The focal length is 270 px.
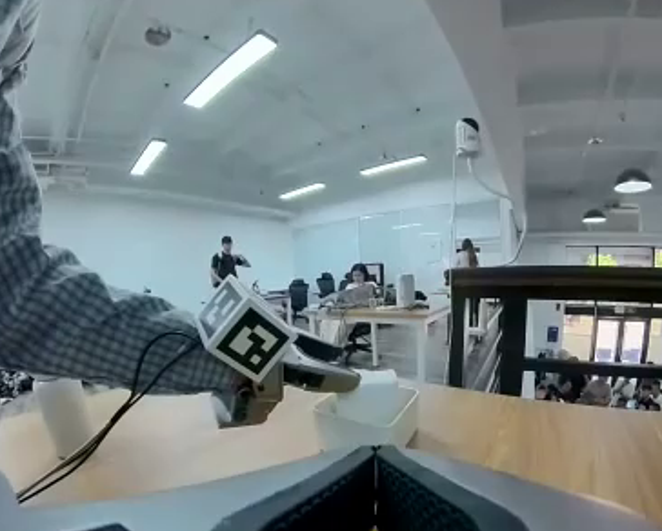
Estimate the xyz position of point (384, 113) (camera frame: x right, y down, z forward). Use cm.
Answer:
(81.5, -255.2, 437.0)

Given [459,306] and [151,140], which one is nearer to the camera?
[459,306]

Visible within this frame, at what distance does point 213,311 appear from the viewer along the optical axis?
0.270m

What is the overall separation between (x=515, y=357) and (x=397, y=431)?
1.470ft

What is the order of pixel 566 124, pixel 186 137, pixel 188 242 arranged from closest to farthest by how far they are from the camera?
pixel 566 124 → pixel 186 137 → pixel 188 242

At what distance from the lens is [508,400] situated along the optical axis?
16.38 inches

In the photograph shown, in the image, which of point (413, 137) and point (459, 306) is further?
point (413, 137)

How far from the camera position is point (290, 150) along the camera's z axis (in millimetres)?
5650

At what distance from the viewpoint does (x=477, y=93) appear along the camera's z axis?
151.0cm

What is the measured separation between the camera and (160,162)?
5.304 metres

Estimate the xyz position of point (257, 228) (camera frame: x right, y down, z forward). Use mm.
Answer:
(-1813, -935, 6884)

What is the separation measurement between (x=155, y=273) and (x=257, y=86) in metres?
3.944

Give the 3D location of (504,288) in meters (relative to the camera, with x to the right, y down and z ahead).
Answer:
(0.413, 0.042, 0.575)

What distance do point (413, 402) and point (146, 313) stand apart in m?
0.354

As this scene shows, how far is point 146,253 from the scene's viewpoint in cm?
525.2

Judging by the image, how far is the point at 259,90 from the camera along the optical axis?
3.728 m

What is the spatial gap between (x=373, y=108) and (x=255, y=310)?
4809 mm

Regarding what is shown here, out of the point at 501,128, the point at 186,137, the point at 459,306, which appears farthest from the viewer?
the point at 186,137

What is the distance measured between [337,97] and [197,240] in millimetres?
4062

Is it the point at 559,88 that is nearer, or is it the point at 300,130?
the point at 559,88

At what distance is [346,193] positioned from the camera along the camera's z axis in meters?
6.341

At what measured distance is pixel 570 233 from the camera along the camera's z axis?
15.756 feet

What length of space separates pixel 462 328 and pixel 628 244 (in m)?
6.955
